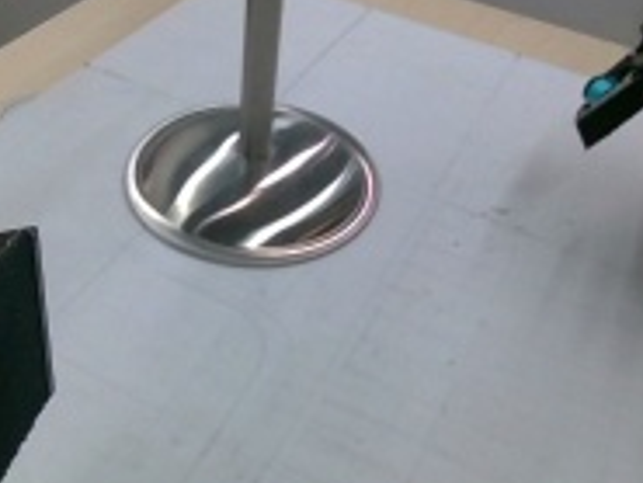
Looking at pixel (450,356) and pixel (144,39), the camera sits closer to pixel (450,356).
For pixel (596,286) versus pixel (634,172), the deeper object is pixel (634,172).
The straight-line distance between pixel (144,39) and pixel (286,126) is 14.5 cm.
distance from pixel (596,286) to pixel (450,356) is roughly 10.0 cm
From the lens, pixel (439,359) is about 36.1 cm away.
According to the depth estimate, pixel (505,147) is 49.1 cm from the camera.
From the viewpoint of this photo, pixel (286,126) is 47.2 cm away.
